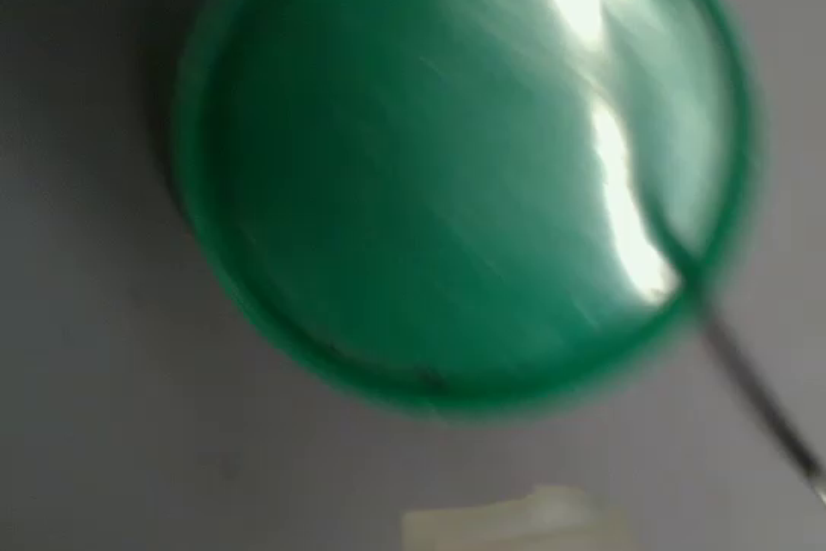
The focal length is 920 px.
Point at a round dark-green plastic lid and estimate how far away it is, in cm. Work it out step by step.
Position in the image: (428, 125)
Opposite edges: (175, 171), (750, 171)
Size in the image = 750 - 175 = 575 px
Actual size ≈ 9.5 cm
Depth = focal length * actual size / size in the image = 920 * 9.5 / 575 = 15.2 cm
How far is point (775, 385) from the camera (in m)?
0.189
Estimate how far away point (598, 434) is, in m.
0.192
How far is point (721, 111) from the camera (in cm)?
15.1
